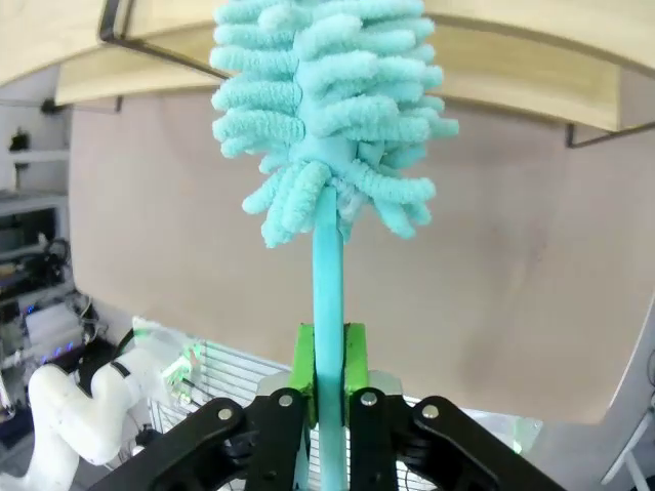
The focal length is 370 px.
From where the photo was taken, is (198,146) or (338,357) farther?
(198,146)

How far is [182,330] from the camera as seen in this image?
2.284 ft

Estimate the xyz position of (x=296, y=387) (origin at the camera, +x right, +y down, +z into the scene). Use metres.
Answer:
(-0.010, 0.044, 0.110)

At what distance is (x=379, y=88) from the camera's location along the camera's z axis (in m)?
0.100

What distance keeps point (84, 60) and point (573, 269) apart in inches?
32.43

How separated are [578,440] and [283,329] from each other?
60.74 inches

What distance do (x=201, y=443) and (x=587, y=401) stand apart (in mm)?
645

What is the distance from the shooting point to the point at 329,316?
0.394 feet

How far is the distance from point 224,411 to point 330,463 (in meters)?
0.056

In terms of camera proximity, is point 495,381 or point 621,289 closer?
point 621,289

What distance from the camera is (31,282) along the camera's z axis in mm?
1804

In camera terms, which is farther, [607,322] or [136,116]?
[136,116]

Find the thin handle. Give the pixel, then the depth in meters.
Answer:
(328, 276), 0.119 meters

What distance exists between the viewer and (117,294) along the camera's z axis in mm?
745

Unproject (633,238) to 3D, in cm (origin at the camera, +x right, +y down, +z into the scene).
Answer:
(44.9, -1.3, 41.1)

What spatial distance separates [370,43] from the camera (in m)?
0.095

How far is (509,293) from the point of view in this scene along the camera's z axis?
0.490m

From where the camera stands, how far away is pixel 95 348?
2.031m
